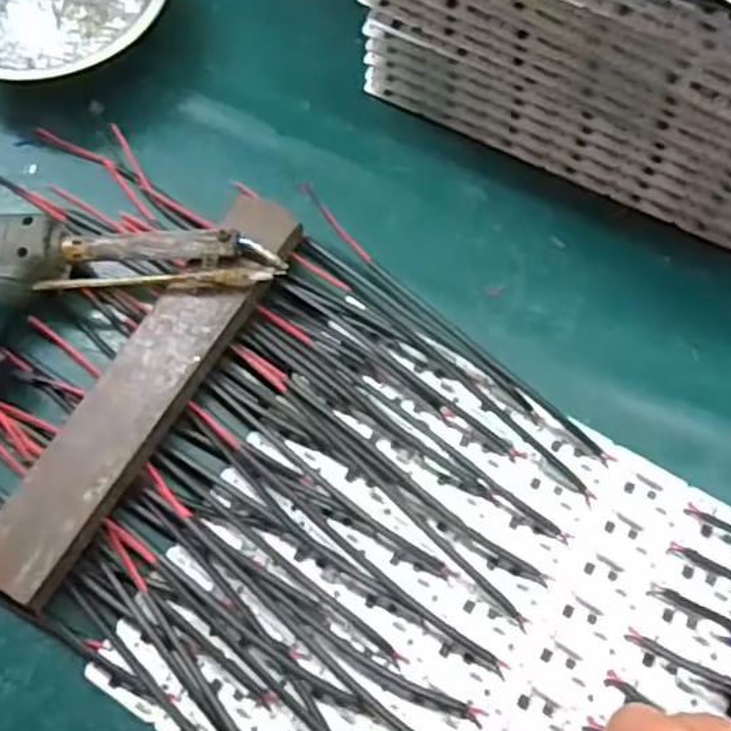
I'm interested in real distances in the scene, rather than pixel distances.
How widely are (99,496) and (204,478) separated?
4.5cm

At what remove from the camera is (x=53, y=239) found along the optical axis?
14.32 inches

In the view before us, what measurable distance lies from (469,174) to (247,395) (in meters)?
0.162

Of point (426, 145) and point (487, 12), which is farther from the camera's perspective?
point (426, 145)

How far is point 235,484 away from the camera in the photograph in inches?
13.96

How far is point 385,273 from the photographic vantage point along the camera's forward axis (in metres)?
0.389

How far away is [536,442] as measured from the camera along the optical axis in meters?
0.359

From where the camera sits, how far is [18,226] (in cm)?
36.1

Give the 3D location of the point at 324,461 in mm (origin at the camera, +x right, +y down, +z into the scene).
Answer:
(-18, 42, 358)

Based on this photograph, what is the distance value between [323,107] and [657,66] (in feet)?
0.578

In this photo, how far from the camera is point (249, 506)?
1.150 ft

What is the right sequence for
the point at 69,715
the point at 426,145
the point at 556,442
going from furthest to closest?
the point at 426,145 > the point at 556,442 > the point at 69,715

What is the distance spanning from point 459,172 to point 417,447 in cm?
14.9

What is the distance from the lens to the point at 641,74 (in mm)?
330

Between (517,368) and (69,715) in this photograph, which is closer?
(69,715)

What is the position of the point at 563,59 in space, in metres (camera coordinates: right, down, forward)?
(0.086, -0.133, 0.348)

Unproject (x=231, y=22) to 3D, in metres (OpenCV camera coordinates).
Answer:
(-0.075, -0.193, 0.447)

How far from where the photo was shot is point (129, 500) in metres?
0.352

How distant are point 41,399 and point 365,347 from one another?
5.97 inches

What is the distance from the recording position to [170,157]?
1.352 feet

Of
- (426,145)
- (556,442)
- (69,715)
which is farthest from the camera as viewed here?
(426,145)

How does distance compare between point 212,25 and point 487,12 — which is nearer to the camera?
point 487,12

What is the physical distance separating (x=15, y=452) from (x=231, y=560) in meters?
0.108
